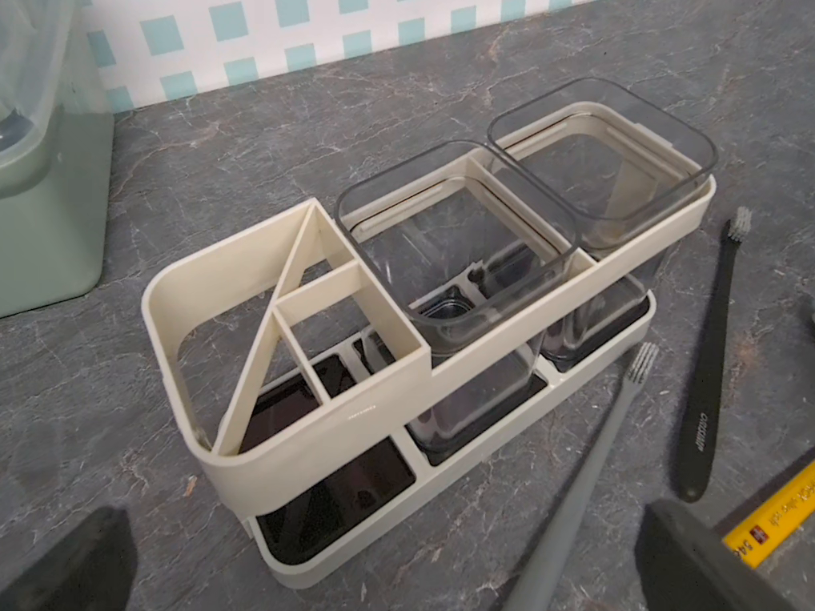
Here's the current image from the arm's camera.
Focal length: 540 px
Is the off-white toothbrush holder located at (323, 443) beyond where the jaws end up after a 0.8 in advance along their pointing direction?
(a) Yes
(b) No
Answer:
a
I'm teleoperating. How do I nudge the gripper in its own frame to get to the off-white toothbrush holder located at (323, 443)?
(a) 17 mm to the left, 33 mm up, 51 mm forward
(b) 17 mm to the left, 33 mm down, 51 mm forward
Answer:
b
